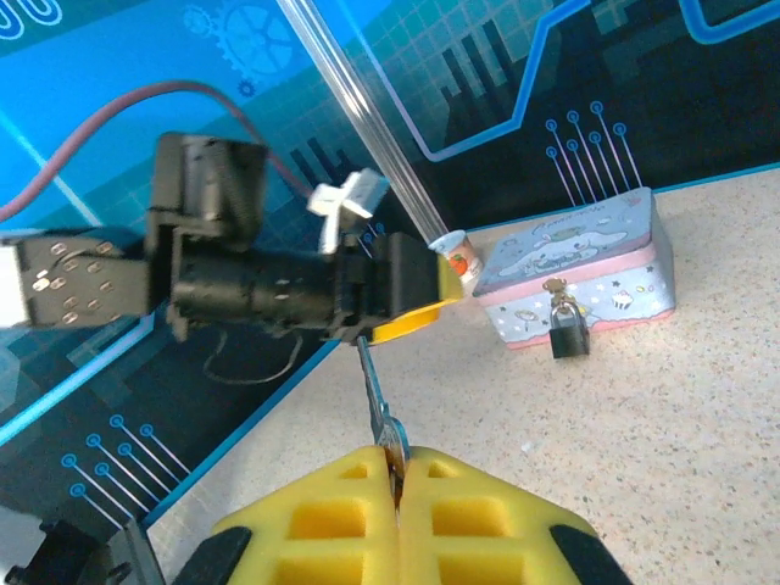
Q1. In the left-right direction, how far is the cartoon-printed tin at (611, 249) from the fingers? Reply in plain English.
A1. About 19.0 centimeters right, I think.

Q2. Compute the depth of the cartoon-printed tin in camera coordinates. Reply in plain English.
A2. The depth is 41.7 centimeters.

Q3. I'm aiming for the dark padlock: left or right from here? Reply in plain English.
A3. That's right.

